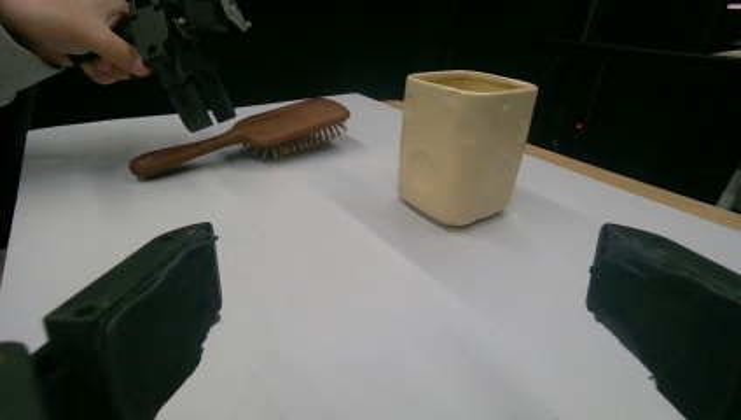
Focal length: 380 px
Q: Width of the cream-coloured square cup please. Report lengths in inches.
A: 3.7
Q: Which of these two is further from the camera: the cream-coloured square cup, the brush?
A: brush
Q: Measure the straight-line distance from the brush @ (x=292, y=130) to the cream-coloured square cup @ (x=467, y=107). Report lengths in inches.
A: 8.4
